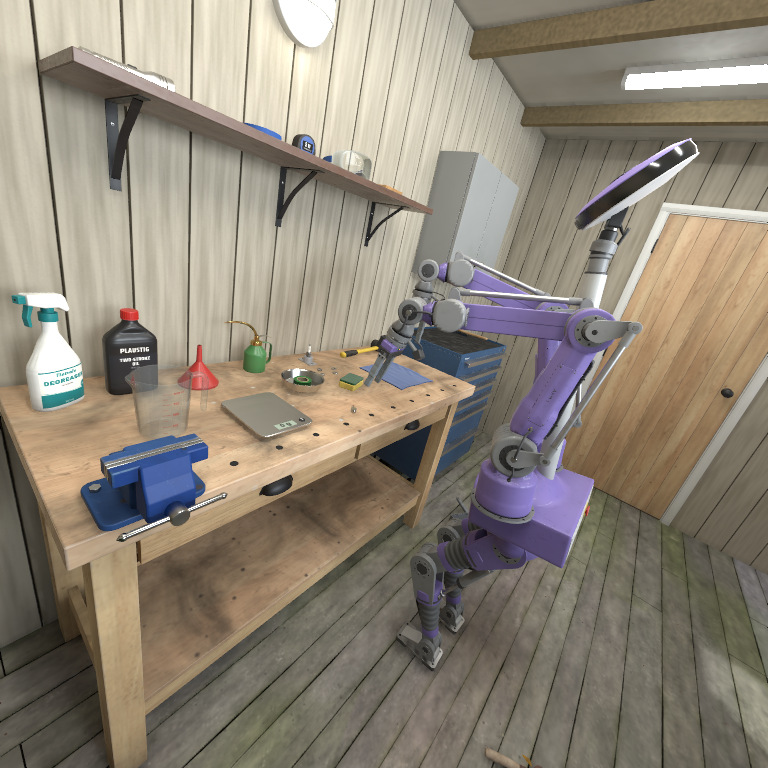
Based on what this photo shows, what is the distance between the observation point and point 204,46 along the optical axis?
0.902m

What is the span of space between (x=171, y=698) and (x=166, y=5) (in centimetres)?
187.6

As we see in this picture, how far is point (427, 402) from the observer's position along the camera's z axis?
1.357 metres

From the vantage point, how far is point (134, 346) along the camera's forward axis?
2.989 ft

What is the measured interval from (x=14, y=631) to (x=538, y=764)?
1717 millimetres

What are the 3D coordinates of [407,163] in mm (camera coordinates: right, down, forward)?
(109, -1027, 1619)

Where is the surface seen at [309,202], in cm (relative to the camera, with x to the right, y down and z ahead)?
(-28.0, -68.3, 130.9)

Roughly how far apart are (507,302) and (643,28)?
1.174 metres

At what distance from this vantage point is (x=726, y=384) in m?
2.222

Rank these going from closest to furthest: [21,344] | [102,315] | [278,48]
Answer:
1. [21,344]
2. [102,315]
3. [278,48]

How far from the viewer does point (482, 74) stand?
1.780 metres

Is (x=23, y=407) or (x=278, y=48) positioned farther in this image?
(x=278, y=48)

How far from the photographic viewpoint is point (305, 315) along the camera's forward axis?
1.506 metres

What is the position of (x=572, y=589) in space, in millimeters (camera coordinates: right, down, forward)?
(971, 1058, 1790)

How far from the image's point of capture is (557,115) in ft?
6.944

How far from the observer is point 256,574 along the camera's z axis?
1229 mm

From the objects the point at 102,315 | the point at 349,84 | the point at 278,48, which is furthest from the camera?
the point at 349,84

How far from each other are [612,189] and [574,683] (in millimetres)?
1726

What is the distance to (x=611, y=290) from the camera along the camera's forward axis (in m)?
2.520

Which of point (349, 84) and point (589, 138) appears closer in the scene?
point (349, 84)

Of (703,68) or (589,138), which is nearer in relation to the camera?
(703,68)

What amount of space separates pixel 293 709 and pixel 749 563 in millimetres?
2952

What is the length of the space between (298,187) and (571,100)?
1899 mm
